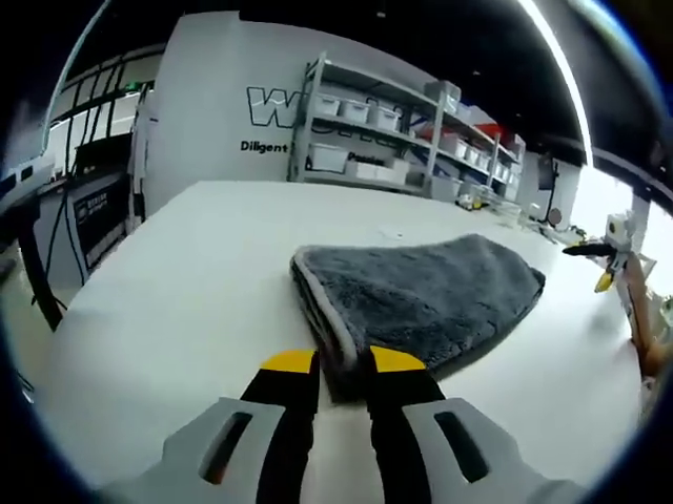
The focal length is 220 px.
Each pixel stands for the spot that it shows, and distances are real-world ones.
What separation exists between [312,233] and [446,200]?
261.3 centimetres

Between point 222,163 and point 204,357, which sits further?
point 222,163

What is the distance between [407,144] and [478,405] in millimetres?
3120

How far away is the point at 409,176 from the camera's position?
110.82 inches

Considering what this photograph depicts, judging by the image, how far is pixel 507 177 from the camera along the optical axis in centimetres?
318.7

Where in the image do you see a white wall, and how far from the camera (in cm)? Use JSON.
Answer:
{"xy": [221, 96], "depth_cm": 165.3}

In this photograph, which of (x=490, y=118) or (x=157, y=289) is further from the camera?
(x=490, y=118)

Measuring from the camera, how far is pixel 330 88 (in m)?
2.111

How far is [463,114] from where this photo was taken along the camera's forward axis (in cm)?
233.8

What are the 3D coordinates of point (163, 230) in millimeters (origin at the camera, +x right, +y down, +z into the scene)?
(-286, -35, 276)

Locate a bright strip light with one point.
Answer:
[561,61]

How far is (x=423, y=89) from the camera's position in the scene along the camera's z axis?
253.9 centimetres

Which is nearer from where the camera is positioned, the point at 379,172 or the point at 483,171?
the point at 379,172

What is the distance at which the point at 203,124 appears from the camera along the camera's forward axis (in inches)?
66.91

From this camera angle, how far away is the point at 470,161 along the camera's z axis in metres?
2.677

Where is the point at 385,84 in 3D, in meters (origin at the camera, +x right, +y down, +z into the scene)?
(0.476, -1.781, 1.844)

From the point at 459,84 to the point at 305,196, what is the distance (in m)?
3.912

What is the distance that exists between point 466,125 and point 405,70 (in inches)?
46.33

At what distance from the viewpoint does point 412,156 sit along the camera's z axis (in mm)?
2917

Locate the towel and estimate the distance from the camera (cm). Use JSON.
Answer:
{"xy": [421, 293], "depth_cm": 18.3}
